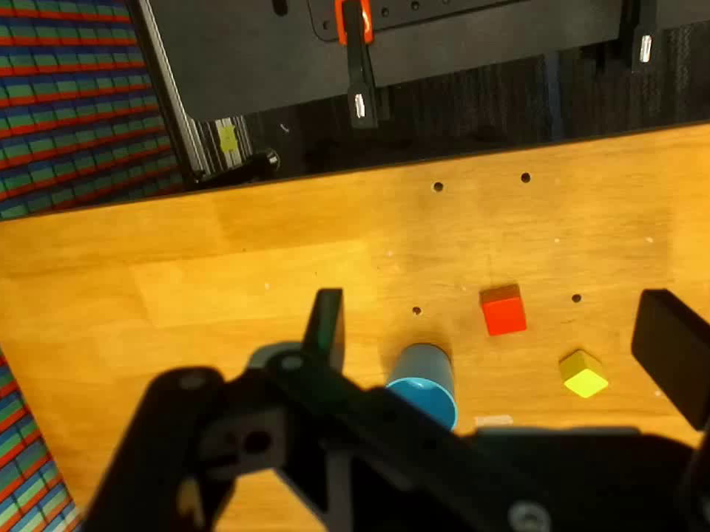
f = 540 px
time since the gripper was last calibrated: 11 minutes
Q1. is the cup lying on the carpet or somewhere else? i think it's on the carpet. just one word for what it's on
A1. table

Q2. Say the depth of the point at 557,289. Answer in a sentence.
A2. Along the camera's viewing axis, the point at 557,289 is 51.7 centimeters out.

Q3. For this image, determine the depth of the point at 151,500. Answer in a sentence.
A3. From the viewpoint of this photo, the point at 151,500 is 8.1 centimeters away.

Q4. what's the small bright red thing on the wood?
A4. it's a red block.

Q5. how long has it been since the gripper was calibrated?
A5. it's been 11 minutes.

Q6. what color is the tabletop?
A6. it's a yellowish wood color.

